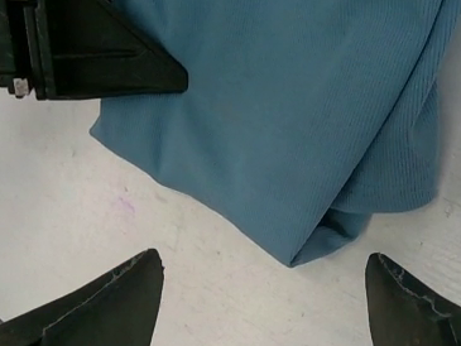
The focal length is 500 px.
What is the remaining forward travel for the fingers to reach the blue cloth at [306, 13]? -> About 147 mm, forward only.
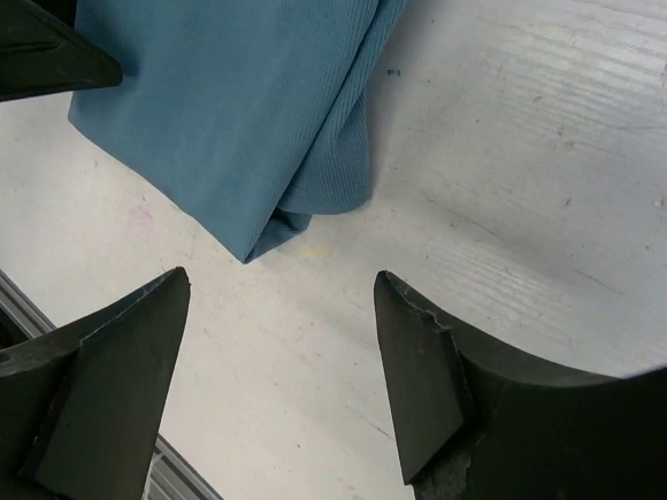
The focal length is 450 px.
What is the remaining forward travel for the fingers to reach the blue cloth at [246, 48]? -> About 139 mm, forward only.
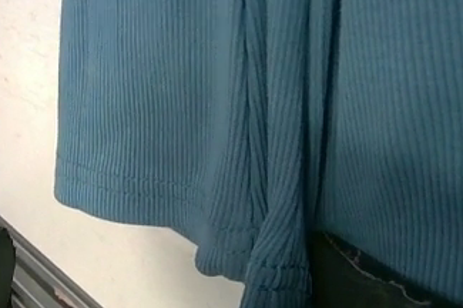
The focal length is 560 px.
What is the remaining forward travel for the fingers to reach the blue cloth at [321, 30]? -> About 19 mm, forward only.
